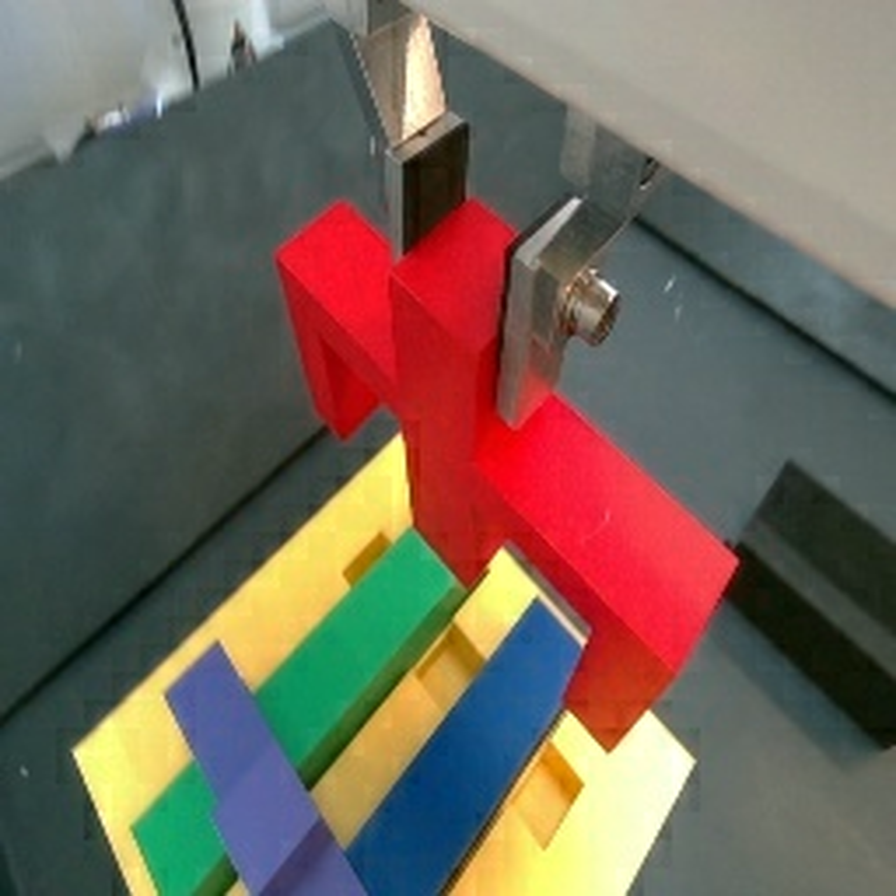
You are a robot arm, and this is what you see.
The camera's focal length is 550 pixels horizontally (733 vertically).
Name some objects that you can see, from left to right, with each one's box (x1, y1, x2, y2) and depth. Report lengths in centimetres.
yellow board: [74, 438, 410, 892]; 28.1 cm
green block: [133, 528, 466, 896]; 27.4 cm
blue block: [168, 644, 364, 896]; 19.9 cm
purple block: [168, 644, 273, 798]; 24.8 cm
purple block: [214, 749, 364, 896]; 19.7 cm
yellow board: [312, 553, 536, 847]; 27.8 cm
blue block: [346, 602, 581, 896]; 24.5 cm
yellow board: [448, 714, 693, 896]; 26.8 cm
black block: [728, 462, 896, 746]; 38.0 cm

